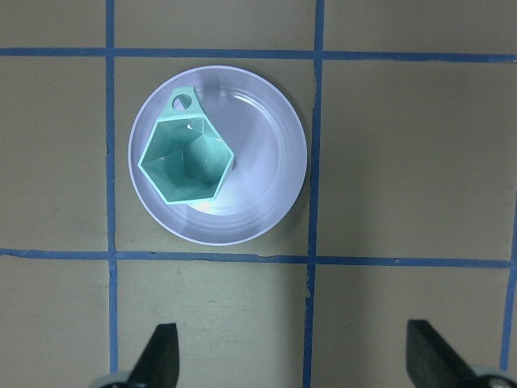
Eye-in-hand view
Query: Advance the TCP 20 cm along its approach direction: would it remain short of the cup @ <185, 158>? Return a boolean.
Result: true
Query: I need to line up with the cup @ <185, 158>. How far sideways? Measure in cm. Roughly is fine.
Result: left by 10 cm
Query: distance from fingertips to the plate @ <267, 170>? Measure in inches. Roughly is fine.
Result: 12 in
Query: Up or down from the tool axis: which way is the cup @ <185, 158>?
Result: up
